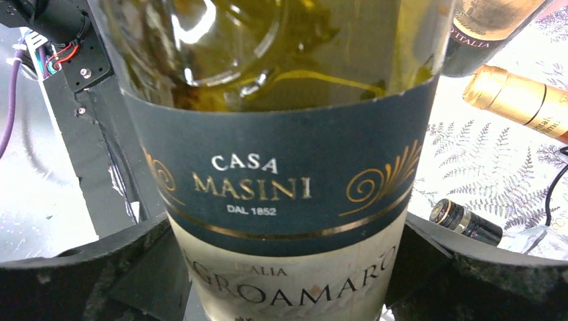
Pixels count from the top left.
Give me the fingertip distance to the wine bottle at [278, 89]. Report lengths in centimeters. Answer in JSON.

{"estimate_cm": 10.6}

